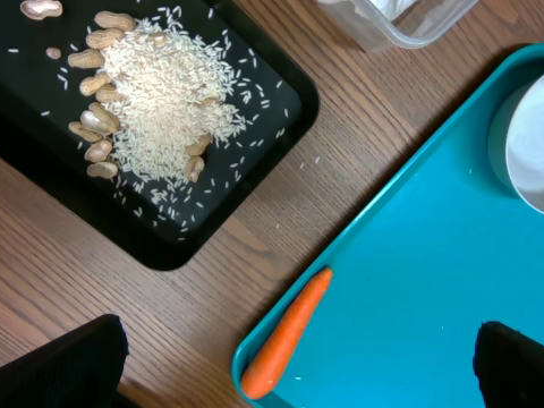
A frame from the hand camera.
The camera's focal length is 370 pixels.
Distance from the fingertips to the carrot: 25.4 centimeters.
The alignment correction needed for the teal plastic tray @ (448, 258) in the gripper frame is 13.6 centimeters right and 12.3 centimeters down.
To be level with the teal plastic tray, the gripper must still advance 21.2 centimeters.
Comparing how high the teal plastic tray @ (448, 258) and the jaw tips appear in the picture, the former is higher.
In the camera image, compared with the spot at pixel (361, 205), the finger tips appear lower.
